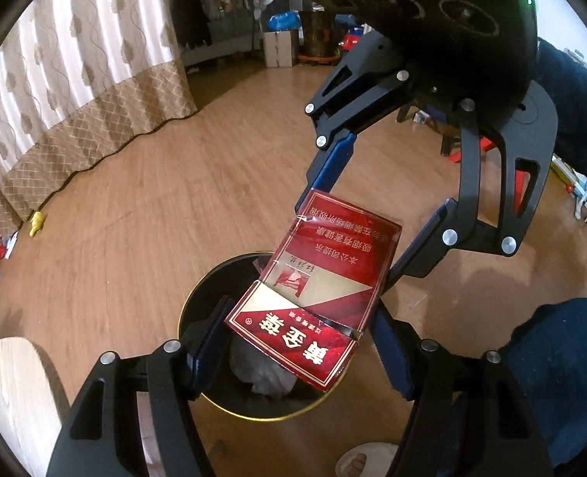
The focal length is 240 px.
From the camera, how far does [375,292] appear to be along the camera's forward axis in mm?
101

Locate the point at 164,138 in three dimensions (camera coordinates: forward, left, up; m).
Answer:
(1.112, 0.733, 0.562)

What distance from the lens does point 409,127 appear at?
1065 millimetres

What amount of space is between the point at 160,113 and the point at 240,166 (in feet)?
2.834

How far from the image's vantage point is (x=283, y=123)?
42.51 inches

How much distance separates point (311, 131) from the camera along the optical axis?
1.016 m

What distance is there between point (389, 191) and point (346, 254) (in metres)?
0.760

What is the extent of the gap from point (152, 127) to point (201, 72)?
1.457m

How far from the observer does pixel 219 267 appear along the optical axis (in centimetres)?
33.6

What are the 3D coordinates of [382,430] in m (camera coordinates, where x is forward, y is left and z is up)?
(0.363, -0.191, -0.418)

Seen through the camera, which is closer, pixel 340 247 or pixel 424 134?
pixel 340 247

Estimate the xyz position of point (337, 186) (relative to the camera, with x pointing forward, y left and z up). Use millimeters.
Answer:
(797, -151, 179)

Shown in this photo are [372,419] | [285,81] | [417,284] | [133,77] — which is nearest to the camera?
[372,419]

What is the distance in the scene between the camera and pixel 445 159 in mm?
907

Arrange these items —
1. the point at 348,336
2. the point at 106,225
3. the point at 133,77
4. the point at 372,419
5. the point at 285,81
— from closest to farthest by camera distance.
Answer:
the point at 348,336, the point at 372,419, the point at 106,225, the point at 133,77, the point at 285,81

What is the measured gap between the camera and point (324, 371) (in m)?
0.088

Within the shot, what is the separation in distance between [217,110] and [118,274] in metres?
1.105

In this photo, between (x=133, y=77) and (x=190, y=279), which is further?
(x=133, y=77)

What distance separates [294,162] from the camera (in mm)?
880

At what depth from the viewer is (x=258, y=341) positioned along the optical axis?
0.306 feet

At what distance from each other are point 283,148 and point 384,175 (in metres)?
0.423

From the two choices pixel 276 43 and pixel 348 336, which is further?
pixel 276 43

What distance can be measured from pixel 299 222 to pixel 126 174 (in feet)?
4.041
